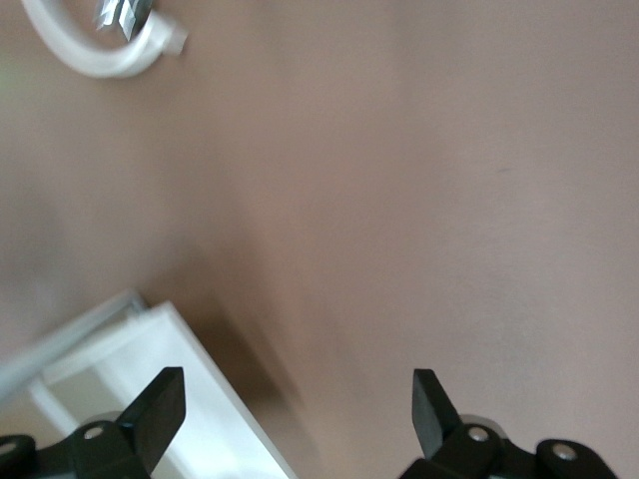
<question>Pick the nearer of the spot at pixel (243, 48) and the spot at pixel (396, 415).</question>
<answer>Pretty sure it's the spot at pixel (243, 48).</answer>
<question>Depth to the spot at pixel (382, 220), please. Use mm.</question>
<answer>Estimated at 363mm.</answer>
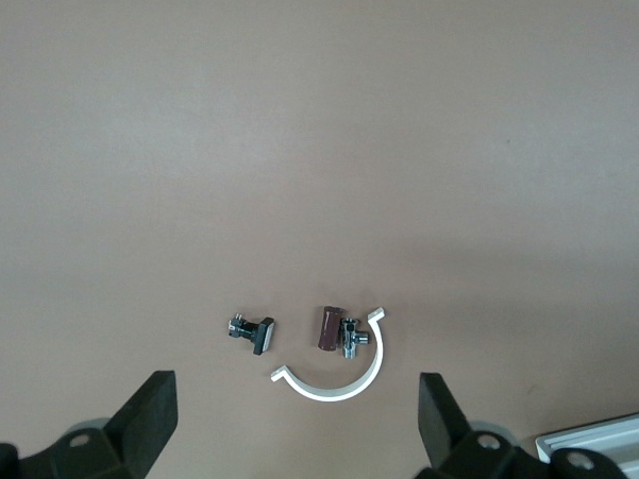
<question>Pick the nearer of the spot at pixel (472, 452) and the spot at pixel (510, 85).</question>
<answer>Pretty sure it's the spot at pixel (472, 452).</answer>
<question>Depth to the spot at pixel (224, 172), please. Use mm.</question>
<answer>Estimated at 606mm.</answer>
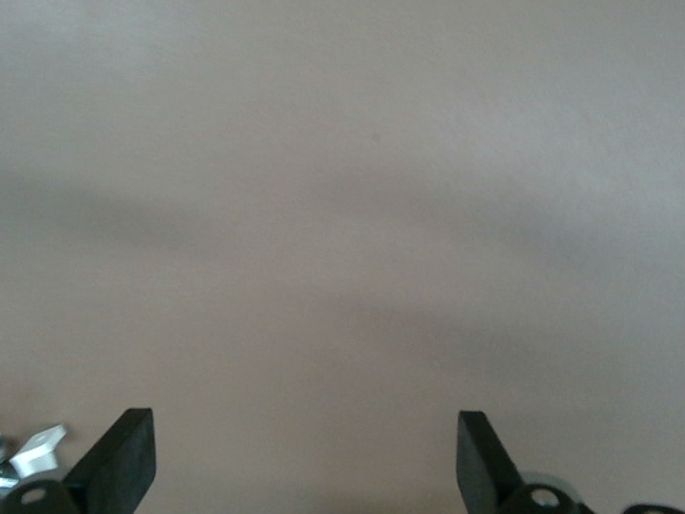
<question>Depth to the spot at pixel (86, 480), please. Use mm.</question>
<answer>Estimated at 115mm.</answer>
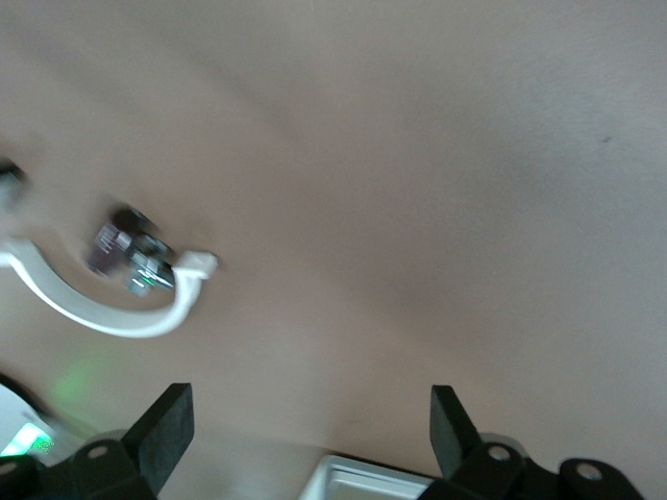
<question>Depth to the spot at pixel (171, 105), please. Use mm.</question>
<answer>Estimated at 276mm.</answer>
